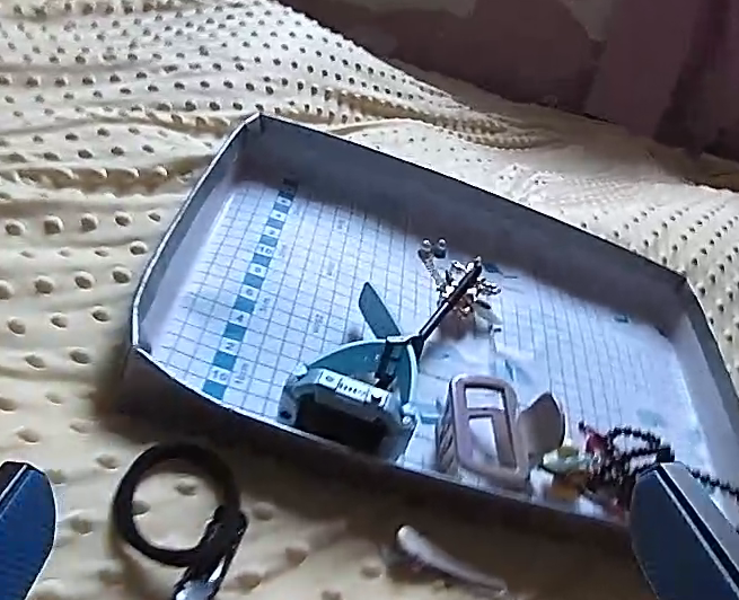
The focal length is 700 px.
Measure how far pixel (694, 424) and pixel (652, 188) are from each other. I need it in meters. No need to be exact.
0.36 meters
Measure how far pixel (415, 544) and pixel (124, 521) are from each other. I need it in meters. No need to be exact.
0.11 meters
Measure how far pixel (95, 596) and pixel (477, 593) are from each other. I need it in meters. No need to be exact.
0.15 meters
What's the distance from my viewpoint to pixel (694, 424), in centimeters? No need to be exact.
42 centimeters
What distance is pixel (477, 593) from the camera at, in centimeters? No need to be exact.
26 centimeters
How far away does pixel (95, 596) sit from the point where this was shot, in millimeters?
193 millimeters
